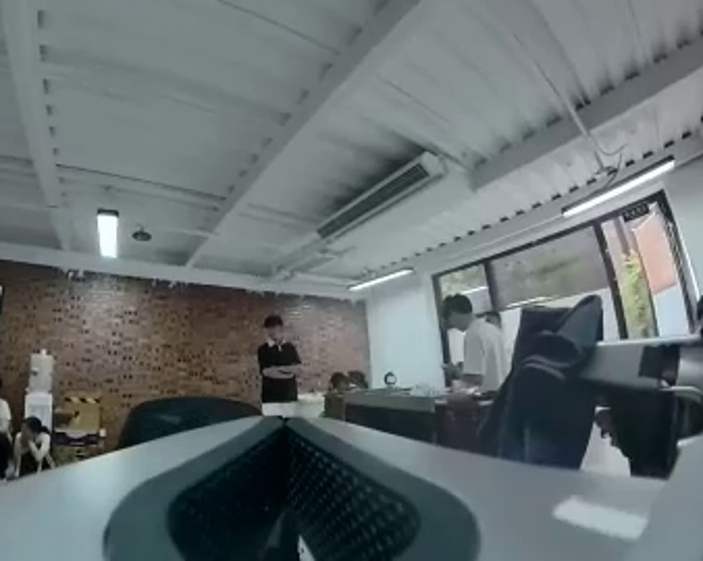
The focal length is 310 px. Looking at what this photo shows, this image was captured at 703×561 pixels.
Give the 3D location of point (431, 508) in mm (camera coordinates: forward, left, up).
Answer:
(64, -20, -50)

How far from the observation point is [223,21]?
54.77 inches

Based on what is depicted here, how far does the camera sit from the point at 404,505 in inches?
2.64

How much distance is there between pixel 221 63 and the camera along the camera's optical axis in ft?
5.36

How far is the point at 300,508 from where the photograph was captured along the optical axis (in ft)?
0.32

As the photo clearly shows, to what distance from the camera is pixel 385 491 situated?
2.82 inches

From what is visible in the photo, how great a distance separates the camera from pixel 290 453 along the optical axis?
10.0cm

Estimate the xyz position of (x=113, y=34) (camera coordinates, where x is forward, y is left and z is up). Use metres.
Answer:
(1.184, 1.296, 1.499)

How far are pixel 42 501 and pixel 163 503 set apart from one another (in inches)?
1.17

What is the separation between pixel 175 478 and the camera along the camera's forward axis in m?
0.06

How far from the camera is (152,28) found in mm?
1261

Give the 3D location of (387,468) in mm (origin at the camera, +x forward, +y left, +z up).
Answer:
(80, -12, -50)

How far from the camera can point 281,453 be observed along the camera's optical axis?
0.10 m

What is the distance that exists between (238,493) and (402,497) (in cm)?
4.7
